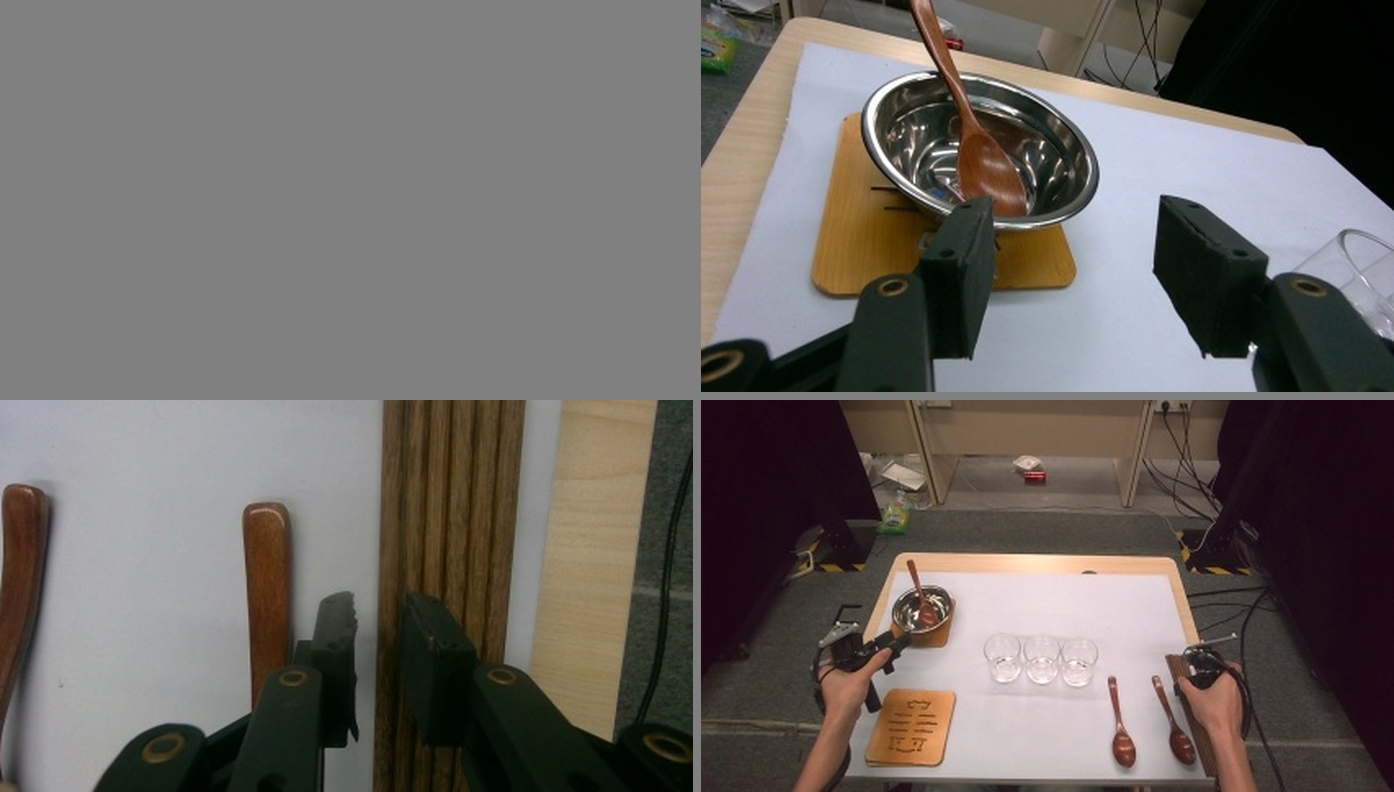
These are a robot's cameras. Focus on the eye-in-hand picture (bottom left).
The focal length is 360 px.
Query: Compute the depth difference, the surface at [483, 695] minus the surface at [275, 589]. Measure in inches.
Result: -2.1 inches
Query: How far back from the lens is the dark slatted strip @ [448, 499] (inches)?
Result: 4.4 inches
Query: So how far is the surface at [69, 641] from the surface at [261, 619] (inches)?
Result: 3.1 inches
